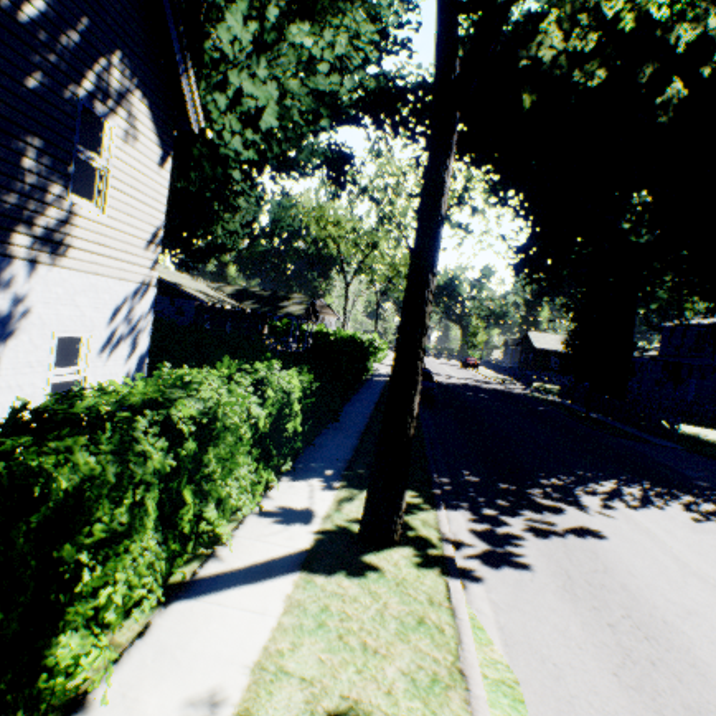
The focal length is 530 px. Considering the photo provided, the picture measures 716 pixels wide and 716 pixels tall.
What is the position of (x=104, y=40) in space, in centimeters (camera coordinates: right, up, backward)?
(-395, 492, -814)

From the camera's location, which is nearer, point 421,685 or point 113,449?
point 113,449

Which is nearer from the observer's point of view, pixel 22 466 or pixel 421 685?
pixel 22 466

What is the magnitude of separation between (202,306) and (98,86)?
30970 millimetres

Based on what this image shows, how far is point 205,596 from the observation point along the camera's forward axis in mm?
5697

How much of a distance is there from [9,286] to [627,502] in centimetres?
1378

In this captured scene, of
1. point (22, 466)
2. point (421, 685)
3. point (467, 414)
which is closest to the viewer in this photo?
point (22, 466)

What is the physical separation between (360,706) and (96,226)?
791cm

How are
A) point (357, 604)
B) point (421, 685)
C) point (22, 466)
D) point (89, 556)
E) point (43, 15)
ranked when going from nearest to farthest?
point (22, 466)
point (89, 556)
point (421, 685)
point (357, 604)
point (43, 15)

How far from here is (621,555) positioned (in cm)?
945

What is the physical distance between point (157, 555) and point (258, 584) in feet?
5.14

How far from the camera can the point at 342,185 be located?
115ft

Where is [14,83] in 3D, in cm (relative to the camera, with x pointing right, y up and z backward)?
(-431, 343, -650)

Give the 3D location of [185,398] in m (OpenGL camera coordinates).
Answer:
(-2.09, -0.49, -6.27)

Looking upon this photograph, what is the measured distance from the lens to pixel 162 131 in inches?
404

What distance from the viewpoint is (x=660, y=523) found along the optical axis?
1186cm

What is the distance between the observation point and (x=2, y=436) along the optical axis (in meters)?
4.16

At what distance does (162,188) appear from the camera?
10.6 metres

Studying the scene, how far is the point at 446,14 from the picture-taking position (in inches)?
319

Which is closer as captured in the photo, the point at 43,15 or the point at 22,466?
the point at 22,466

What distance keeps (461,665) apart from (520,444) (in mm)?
14974

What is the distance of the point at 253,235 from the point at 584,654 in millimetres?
55581

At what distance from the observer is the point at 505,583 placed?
756cm
